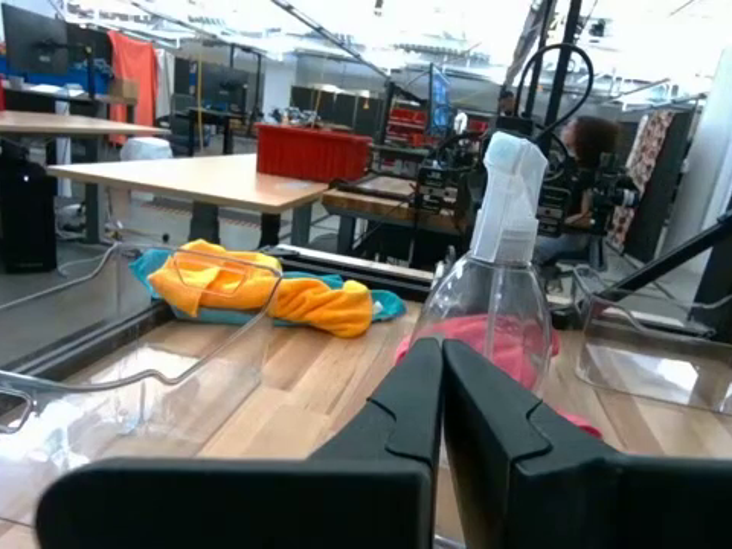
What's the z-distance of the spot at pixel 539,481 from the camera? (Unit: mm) About 53 mm from the camera.
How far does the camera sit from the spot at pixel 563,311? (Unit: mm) It's 733 mm away.
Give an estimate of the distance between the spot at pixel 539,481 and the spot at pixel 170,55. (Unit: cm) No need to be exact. Somewhere around 604 cm.
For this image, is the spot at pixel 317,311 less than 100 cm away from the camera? Yes
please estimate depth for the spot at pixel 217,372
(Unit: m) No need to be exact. Maybe 0.49 m.
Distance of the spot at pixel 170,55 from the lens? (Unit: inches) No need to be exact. Depth: 207 in.
